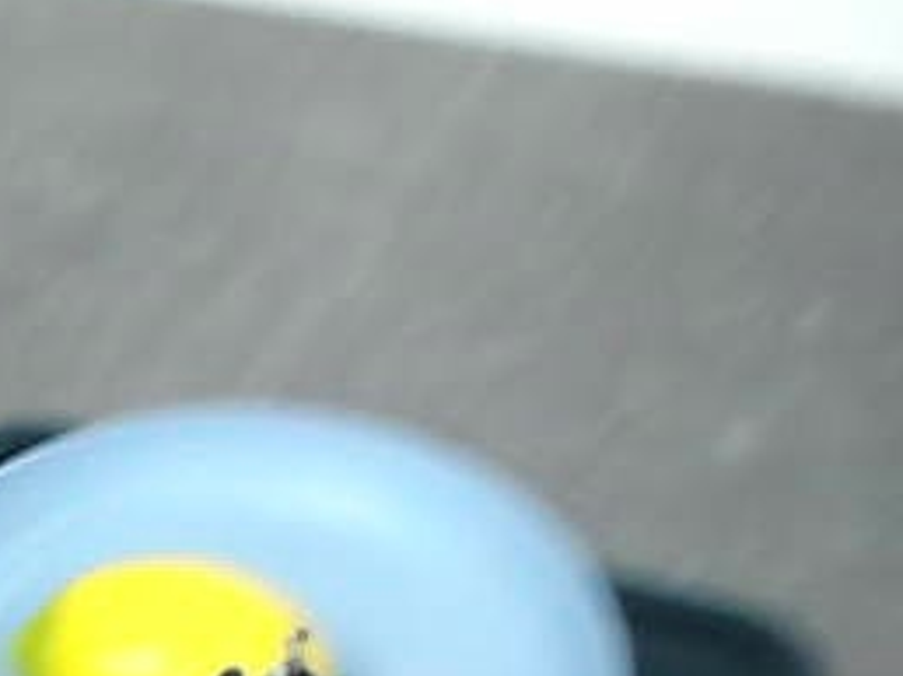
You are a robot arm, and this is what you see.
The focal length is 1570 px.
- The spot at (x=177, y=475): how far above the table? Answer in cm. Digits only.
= 2.1
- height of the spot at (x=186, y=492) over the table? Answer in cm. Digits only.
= 1.8
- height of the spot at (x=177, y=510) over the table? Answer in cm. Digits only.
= 1.6
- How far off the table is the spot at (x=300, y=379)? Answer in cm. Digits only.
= 0.0
